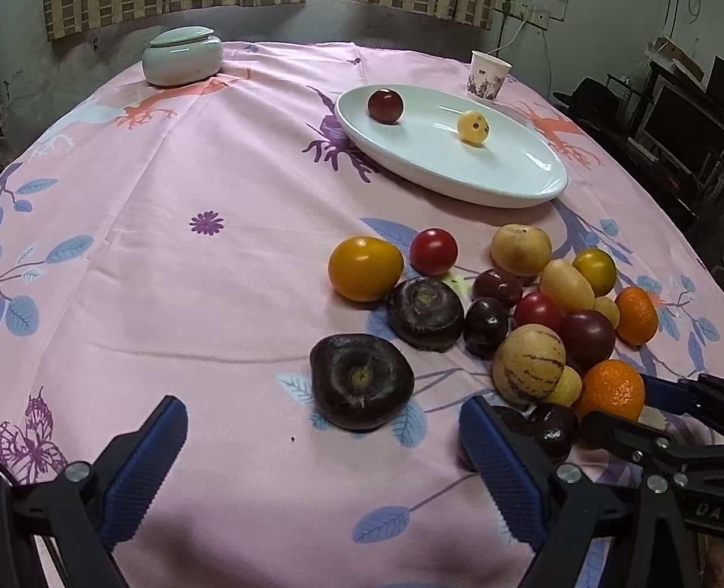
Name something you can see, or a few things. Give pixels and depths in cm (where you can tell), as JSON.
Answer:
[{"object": "desk", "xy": [148, 279], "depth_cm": 19.2}, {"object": "dark red plum", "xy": [384, 105], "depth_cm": 35.3}, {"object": "dark water chestnut", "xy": [360, 380]}, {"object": "white plate", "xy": [525, 180], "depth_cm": 34.2}, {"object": "small yellow fruit", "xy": [472, 127], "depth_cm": 35.3}]

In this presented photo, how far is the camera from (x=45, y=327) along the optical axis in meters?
0.150

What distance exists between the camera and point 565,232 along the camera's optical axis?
303mm

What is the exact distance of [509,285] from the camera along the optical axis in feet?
0.674

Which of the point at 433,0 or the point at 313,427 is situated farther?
the point at 433,0

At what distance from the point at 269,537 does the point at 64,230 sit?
26.2 centimetres

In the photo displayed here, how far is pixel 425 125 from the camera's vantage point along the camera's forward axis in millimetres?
391

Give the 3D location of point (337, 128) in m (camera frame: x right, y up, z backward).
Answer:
(-0.023, 0.178, -0.355)

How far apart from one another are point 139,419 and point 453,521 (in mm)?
149

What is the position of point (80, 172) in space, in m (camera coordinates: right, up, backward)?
(-0.270, 0.122, -0.253)

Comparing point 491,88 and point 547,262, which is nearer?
point 547,262

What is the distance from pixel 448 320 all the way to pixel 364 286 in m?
0.048

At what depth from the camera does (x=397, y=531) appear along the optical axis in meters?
0.122

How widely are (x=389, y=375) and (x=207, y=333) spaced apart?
98 mm

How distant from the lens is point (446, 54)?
1.070 metres

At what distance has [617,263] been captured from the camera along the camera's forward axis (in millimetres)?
287

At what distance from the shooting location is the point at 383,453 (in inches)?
5.95

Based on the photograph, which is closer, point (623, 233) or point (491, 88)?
point (623, 233)
